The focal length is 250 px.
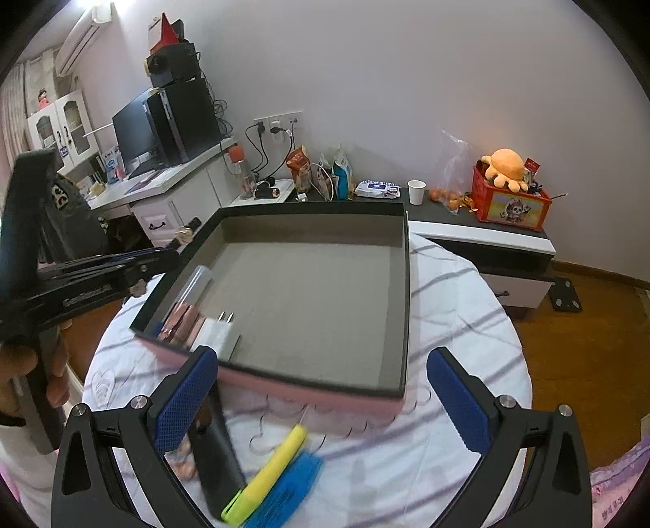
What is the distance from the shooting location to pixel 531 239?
71.6cm

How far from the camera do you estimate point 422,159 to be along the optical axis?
92.9 cm

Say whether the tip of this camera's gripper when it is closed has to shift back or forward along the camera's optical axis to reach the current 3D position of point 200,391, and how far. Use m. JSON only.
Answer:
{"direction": "back", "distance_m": 0.042}

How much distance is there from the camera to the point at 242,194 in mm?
1119

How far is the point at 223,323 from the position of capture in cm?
24.1

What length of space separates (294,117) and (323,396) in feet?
3.717

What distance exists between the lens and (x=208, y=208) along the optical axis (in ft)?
3.285

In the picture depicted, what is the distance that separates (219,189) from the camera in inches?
41.35

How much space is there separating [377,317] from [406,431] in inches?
4.63

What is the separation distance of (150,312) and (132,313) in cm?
11.1

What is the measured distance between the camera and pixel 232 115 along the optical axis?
1002 millimetres

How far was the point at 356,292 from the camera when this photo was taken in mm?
275

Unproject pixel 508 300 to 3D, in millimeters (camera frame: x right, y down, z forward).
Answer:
(820, 100, 869)

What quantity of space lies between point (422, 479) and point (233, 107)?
1389 mm

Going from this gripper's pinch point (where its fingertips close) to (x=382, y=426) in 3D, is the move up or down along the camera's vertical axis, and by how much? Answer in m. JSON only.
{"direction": "down", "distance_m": 0.083}

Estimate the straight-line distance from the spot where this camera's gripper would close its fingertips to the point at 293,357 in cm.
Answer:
11.2

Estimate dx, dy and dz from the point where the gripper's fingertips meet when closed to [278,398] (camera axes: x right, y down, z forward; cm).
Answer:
(-3.9, 7.1, 7.5)

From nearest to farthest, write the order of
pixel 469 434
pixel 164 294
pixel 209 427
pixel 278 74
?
pixel 469 434 < pixel 209 427 < pixel 164 294 < pixel 278 74

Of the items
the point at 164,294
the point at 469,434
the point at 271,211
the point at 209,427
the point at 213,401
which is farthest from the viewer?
the point at 271,211

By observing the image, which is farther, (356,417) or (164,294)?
(164,294)

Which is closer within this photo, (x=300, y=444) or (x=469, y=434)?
(x=469, y=434)

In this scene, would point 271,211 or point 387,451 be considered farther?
point 271,211

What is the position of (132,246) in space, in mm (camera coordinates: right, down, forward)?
(-1110, -185, 1167)

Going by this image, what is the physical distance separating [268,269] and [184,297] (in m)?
0.117

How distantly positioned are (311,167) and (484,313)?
3.460 feet

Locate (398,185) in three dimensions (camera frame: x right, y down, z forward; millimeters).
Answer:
(357, -425, 1053)

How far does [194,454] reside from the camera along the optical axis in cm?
16.0
